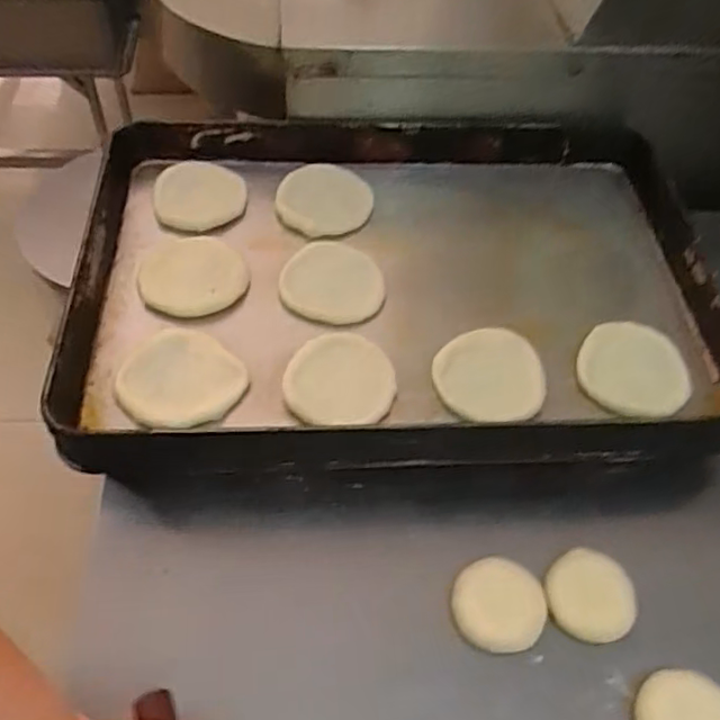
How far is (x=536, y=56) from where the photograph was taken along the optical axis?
748 mm

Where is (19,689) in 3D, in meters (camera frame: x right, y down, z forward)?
(-0.180, 0.174, 0.362)

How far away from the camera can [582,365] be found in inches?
25.14

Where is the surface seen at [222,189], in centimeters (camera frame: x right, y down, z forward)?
(-14.9, -18.4, 75.5)

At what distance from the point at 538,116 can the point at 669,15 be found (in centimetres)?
16.0

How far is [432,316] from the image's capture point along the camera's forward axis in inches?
26.40

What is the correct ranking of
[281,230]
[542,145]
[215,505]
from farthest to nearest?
[542,145] → [281,230] → [215,505]

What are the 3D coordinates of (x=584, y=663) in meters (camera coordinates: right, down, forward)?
(0.172, 0.233, 0.526)

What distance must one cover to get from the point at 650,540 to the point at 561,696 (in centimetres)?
24.6

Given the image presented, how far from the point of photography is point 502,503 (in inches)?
25.76

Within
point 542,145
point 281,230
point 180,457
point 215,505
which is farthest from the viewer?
point 542,145

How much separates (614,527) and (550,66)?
49.0 cm

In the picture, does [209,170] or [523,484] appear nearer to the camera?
[523,484]

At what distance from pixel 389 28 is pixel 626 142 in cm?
32.7

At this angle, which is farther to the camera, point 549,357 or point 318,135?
point 318,135

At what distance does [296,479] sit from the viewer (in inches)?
23.61

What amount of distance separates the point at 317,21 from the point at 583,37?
0.314 m

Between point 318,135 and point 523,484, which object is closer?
point 523,484

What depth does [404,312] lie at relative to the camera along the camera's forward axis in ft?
2.201

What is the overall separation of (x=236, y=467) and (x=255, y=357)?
11.1 centimetres

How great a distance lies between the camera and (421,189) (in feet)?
2.626

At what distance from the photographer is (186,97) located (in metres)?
2.245

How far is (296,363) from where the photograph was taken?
607 millimetres
